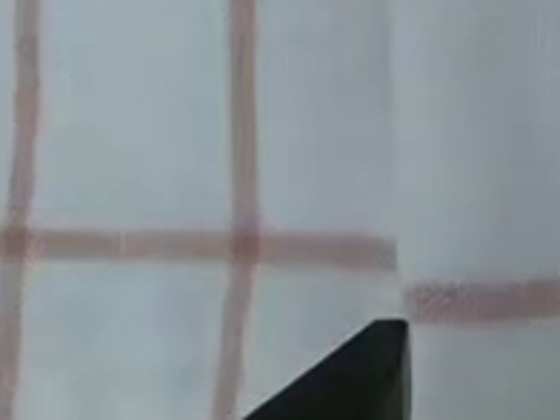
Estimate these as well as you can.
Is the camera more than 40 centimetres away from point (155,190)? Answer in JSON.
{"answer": false}
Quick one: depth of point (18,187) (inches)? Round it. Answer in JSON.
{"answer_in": 9}
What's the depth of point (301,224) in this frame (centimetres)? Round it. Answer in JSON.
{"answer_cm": 20}
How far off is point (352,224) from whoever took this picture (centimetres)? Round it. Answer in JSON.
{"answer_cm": 20}
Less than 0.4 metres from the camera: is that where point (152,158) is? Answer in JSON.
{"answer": true}
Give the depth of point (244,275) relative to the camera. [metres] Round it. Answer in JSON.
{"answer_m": 0.21}
